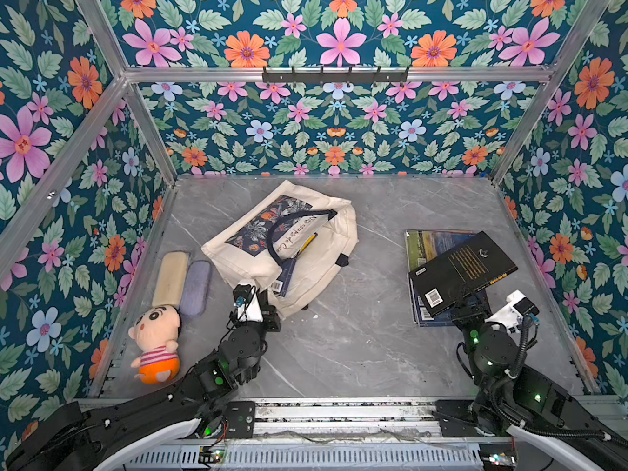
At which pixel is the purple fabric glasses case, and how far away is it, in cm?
(197, 275), 94.7 cm
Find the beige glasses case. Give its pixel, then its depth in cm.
(169, 286), 91.3 cm
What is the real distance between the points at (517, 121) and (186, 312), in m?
1.144
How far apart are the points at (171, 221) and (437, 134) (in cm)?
91.9
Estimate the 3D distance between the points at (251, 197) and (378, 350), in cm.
63.0
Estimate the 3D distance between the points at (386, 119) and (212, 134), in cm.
56.8
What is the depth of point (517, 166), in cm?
115.5
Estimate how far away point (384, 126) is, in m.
1.105
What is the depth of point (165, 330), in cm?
81.3
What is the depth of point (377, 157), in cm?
120.2
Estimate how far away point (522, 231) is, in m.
1.135
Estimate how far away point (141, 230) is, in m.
1.085
